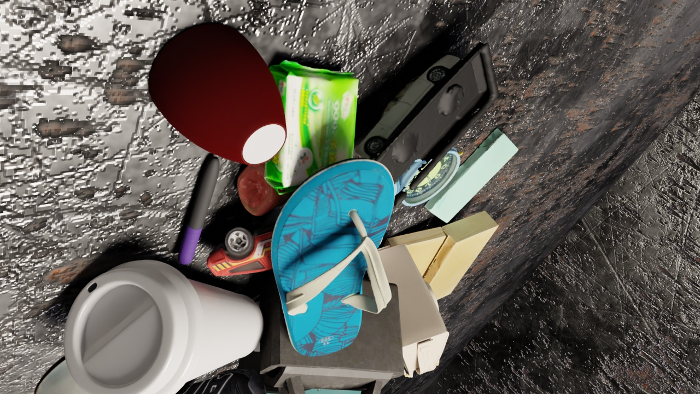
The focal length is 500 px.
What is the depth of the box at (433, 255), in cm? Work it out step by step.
Edge pixels: (486, 212), (423, 279)
Physical span parallel to the image plane ≈ 18.9 cm
Span in pixels = √((486 - 423)² + (279 - 212)²) = 92 px
Distance from the camera = focal length · physical span / span in pixels = 500 · 18.9 / 92 = 102.7 cm
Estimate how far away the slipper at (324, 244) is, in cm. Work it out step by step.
Edge pixels: (357, 159), (303, 355)
Physical span parallel to the image plane ≈ 20.6 cm
Span in pixels = √((357 - 303)² + (355 - 159)²) = 203 px
Distance from the camera = focal length · physical span / span in pixels = 500 · 20.6 / 203 = 50.7 cm
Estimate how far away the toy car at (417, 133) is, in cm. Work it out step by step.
Edge pixels: (487, 44), (381, 164)
Physical span parallel to the image plane ≈ 18.3 cm
Span in pixels = √((487 - 381)² + (164 - 44)²) = 160 px
Distance from the camera = focal length · physical span / span in pixels = 500 · 18.3 / 160 = 57.2 cm
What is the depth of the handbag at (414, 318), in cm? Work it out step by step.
Edge pixels: (402, 244), (429, 371)
Physical span parallel to the image plane ≈ 22.4 cm
Span in pixels = √((429 - 402)² + (371 - 244)²) = 130 px
Distance from the camera = focal length · physical span / span in pixels = 500 · 22.4 / 130 = 86.2 cm
